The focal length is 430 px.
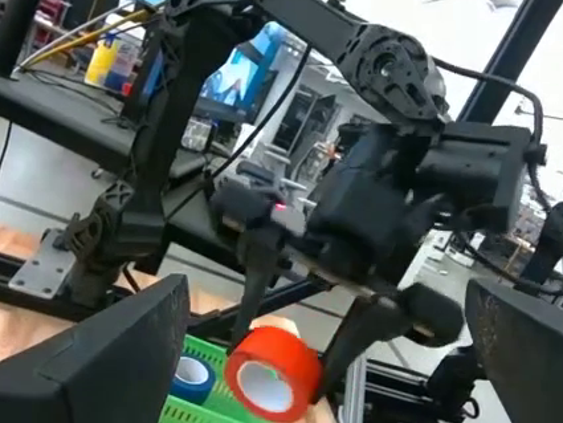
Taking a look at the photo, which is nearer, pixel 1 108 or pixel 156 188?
pixel 156 188

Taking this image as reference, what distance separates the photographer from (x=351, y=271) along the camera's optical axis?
0.290m

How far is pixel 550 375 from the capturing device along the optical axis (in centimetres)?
7.5

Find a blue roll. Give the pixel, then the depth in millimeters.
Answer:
[190,374], 480 millimeters

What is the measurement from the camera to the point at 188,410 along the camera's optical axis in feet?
1.421

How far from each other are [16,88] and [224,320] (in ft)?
2.152

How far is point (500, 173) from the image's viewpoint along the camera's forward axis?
283 mm

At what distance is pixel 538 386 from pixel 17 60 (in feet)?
3.473

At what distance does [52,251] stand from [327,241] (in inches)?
18.62

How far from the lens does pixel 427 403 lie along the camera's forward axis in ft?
2.410

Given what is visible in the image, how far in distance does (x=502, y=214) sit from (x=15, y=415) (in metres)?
0.291

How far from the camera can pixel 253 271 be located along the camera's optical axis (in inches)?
11.56

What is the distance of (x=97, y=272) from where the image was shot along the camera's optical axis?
532mm

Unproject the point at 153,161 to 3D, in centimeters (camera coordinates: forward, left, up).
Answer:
(49.5, 14.7, 5.7)

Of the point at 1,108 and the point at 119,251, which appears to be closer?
the point at 119,251

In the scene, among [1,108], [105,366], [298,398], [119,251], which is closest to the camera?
[105,366]

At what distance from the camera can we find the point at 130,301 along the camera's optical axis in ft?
0.292

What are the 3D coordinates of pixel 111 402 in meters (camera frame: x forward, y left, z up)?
(0.071, 0.028, -0.032)
